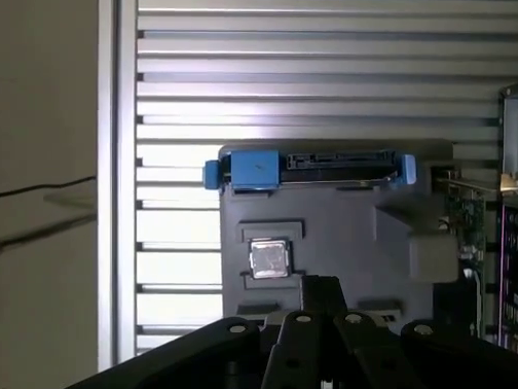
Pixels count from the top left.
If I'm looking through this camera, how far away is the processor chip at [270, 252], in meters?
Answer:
Roughly 0.362 m.
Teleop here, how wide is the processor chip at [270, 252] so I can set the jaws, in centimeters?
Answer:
Roughly 3.5 cm.
